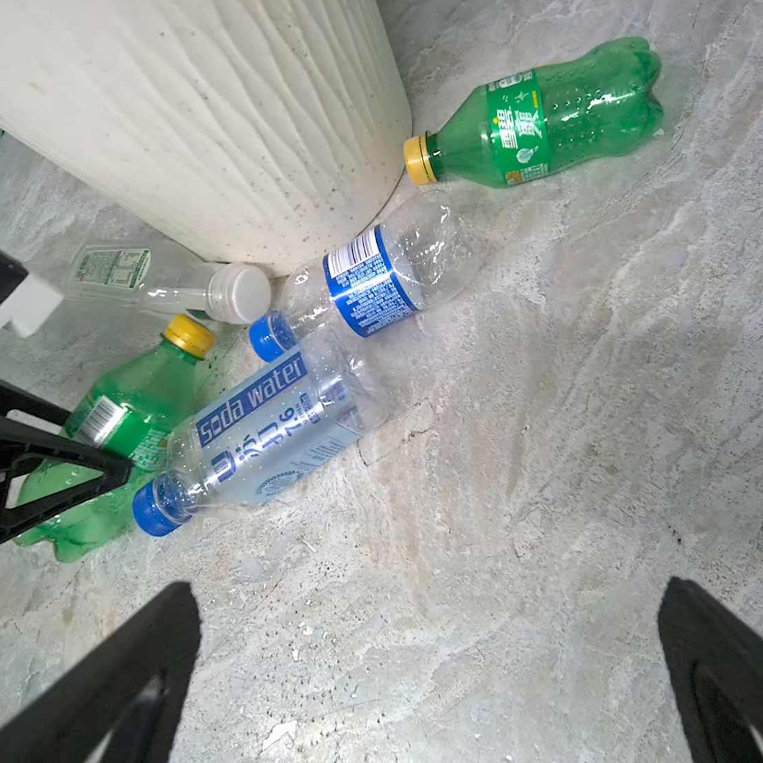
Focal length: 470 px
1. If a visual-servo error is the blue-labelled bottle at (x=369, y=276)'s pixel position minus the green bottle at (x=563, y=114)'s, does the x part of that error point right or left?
Left
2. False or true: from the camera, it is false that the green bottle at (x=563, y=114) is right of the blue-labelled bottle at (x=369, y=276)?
False
